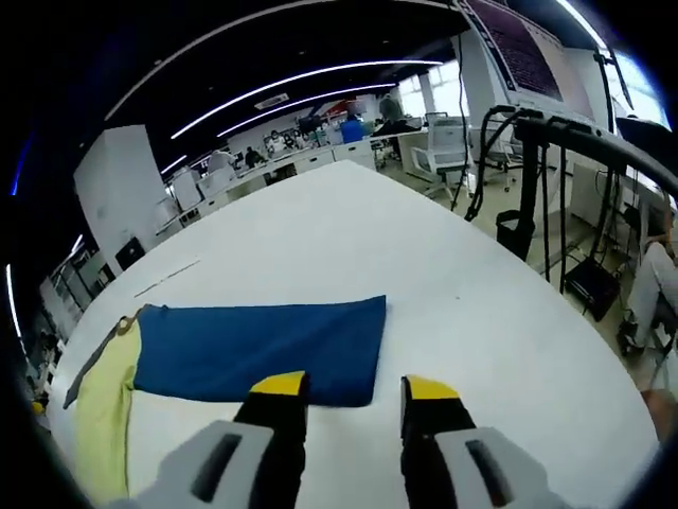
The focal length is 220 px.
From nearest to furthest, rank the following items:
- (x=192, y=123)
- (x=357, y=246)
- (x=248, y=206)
(x=357, y=246) → (x=248, y=206) → (x=192, y=123)

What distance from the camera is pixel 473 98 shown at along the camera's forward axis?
2377 millimetres

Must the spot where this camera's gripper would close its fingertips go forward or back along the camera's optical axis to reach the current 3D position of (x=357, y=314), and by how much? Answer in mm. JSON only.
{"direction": "forward", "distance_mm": 68}

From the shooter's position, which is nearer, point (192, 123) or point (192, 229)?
point (192, 229)

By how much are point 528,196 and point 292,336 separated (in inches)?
19.85

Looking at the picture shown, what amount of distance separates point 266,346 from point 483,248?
9.85 inches

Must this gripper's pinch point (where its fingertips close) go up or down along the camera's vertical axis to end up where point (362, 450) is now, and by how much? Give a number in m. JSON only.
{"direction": "down", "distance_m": 0.052}

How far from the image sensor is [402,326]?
0.174 m

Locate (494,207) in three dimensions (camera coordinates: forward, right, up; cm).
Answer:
(176.6, 136.5, 61.6)

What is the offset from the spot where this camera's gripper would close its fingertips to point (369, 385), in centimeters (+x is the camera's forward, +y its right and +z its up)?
(1.1, 0.1, -2.3)

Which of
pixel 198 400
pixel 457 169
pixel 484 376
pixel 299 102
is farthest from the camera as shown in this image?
pixel 299 102

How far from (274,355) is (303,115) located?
20.410ft

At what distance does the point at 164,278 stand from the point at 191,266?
0.122m

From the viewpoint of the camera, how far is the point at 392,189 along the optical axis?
45.4 cm

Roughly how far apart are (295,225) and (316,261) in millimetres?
169

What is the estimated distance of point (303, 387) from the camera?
0.090m

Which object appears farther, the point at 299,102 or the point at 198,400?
the point at 299,102

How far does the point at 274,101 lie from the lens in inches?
165.83

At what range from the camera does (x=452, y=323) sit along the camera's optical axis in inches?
6.32

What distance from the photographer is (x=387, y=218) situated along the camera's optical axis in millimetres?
338

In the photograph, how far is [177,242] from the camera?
0.732 meters

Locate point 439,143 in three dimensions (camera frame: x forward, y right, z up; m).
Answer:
(1.810, 0.856, 1.252)

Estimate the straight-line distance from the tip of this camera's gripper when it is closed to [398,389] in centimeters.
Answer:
3.1

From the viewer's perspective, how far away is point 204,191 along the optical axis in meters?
1.912

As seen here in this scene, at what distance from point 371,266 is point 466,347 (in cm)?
13.9

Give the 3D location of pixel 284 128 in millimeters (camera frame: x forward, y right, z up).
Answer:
(4746, -1737, 3696)

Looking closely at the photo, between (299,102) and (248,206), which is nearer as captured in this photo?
(248,206)
